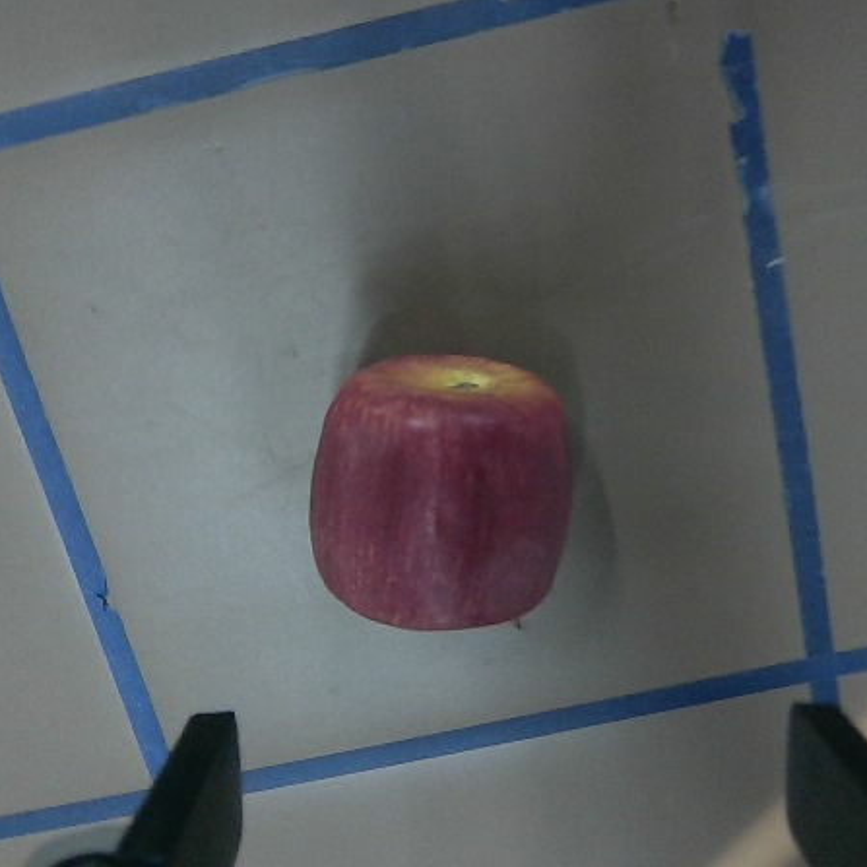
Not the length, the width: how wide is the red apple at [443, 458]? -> 7.1 centimeters
